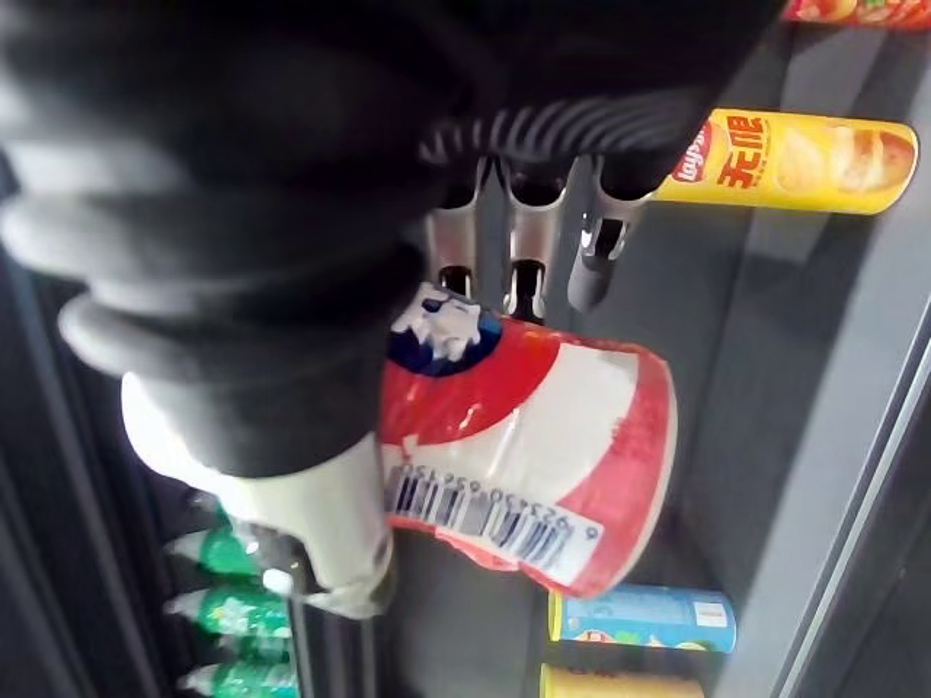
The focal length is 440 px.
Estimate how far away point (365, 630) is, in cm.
64.8
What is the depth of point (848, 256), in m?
0.34
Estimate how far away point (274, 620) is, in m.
0.61
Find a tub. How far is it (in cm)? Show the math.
Position in the image: (538, 451)
Edges: (498, 569), (547, 328)
Span in pixels = √((547 - 498)² + (569 - 328)²) = 246 px
Actual span ≈ 5.4 cm
Distance = focal length · actual span / span in pixels = 440 · 5.4 / 246 = 9.7 cm
